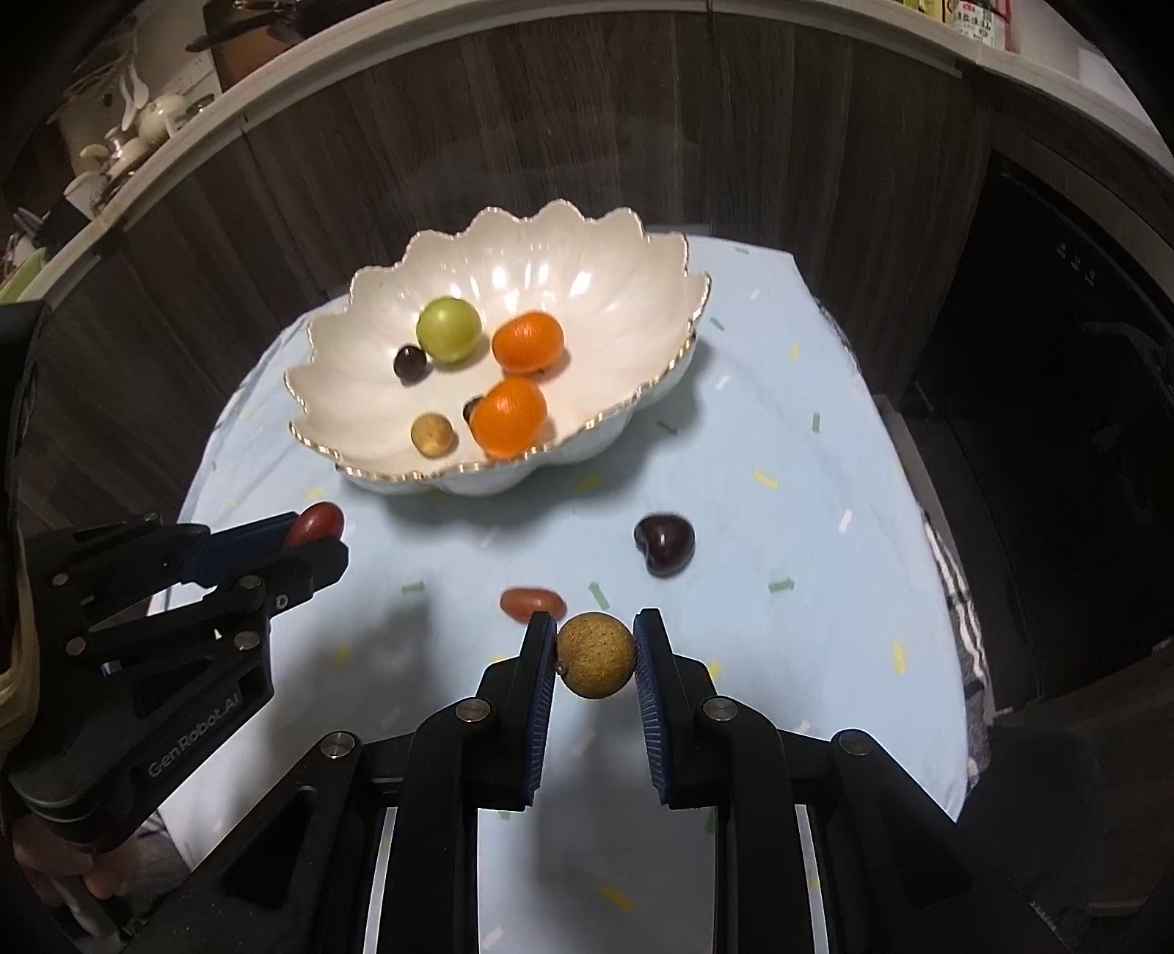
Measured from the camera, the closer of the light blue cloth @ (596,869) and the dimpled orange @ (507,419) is the light blue cloth.
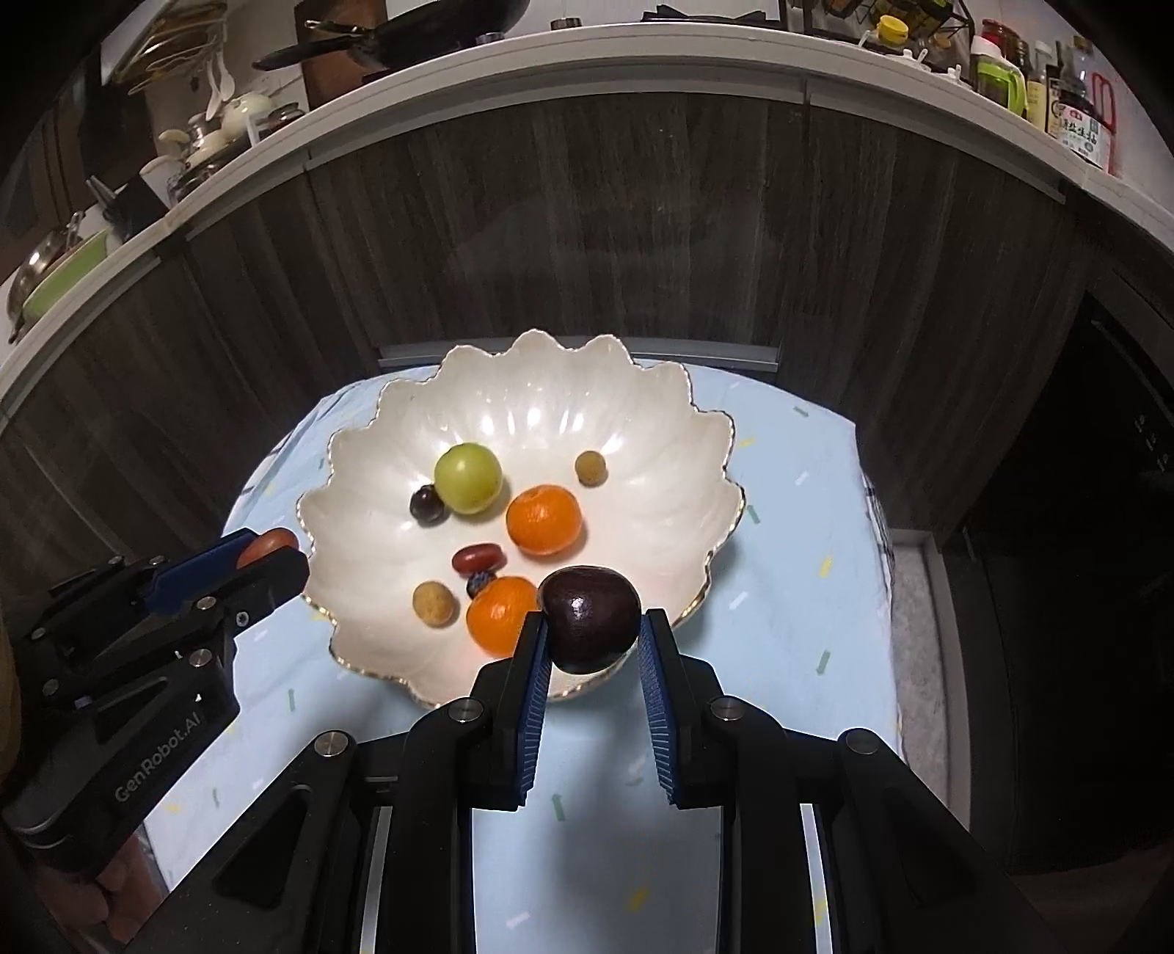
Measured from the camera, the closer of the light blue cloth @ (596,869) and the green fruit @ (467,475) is the light blue cloth.
